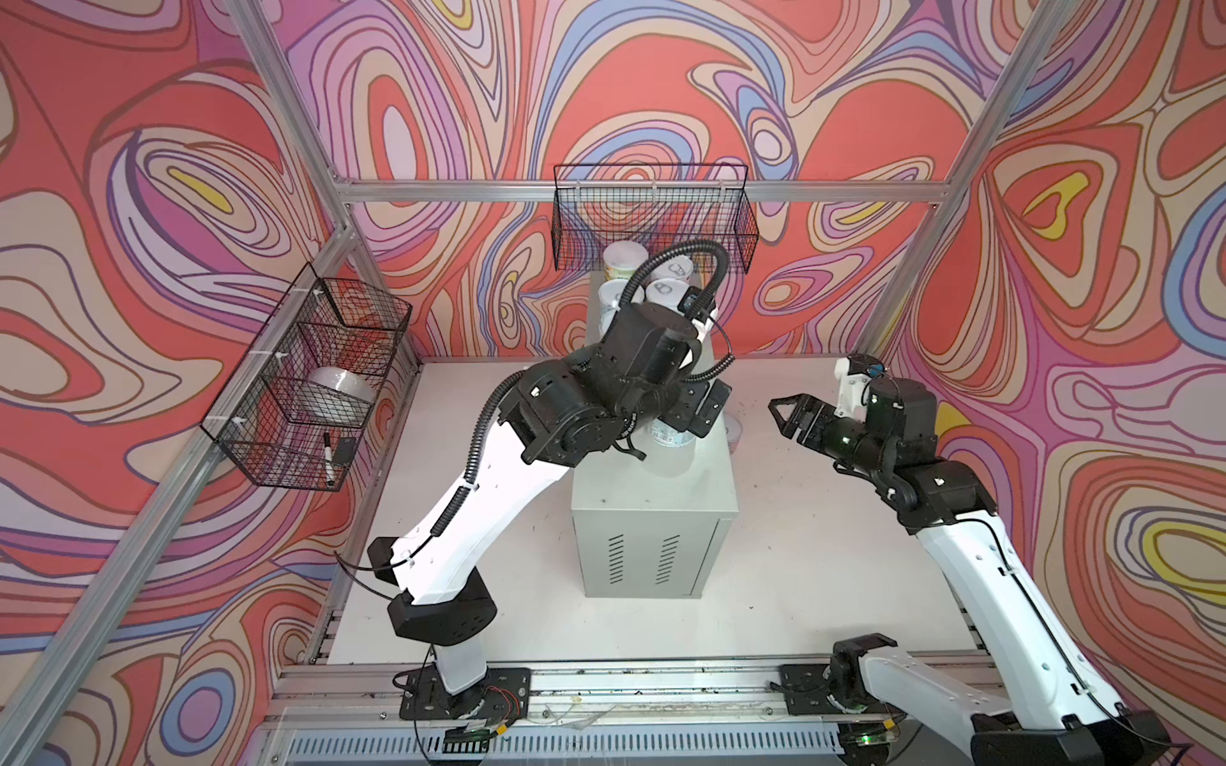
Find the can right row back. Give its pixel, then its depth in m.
(734, 427), 1.025 m
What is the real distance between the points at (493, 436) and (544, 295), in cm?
78.8
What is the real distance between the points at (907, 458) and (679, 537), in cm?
29.4
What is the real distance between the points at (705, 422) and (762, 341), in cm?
80.7
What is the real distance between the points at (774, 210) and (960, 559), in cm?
77.7
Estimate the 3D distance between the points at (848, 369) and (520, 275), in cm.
74.7
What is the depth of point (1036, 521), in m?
0.750
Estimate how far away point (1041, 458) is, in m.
0.739
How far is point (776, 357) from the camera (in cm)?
128.5
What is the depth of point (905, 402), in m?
0.510
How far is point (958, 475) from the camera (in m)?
0.495
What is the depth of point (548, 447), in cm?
37.1
